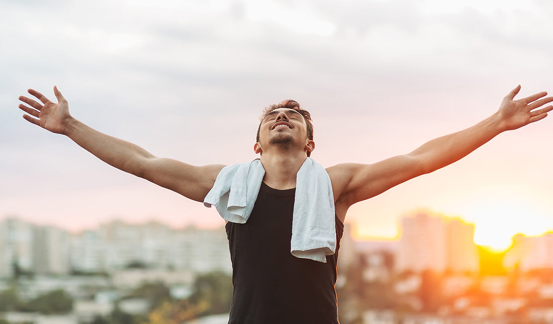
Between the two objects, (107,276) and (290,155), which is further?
(107,276)

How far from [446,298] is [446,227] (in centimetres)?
1089

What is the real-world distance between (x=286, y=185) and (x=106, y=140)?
3.33 ft

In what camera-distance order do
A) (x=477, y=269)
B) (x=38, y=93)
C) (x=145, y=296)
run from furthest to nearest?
1. (x=477, y=269)
2. (x=145, y=296)
3. (x=38, y=93)

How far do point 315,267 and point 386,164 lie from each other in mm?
672

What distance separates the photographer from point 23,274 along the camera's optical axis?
67750 millimetres

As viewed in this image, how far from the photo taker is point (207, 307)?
167ft

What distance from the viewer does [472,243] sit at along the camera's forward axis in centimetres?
6488

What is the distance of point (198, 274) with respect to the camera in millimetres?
61750

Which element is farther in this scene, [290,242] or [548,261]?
[548,261]

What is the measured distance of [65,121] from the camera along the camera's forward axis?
11.8 ft

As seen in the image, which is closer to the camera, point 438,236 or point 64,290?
point 64,290

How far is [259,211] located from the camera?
10.6ft

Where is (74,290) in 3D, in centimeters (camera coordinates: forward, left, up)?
(5747, 1823, -1158)

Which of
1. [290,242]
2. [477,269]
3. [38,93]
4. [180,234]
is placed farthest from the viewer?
[180,234]

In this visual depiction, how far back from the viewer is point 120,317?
48.7 m

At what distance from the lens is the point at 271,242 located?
3.16 meters

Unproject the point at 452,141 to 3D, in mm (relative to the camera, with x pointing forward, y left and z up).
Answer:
(3352, -926, 109)

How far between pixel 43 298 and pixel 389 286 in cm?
3037

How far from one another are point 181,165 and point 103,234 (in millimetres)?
78656

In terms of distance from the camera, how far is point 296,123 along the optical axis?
3457mm

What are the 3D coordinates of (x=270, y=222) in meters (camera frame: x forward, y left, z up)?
(3.20, 0.03, -0.31)

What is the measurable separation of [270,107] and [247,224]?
0.87 meters
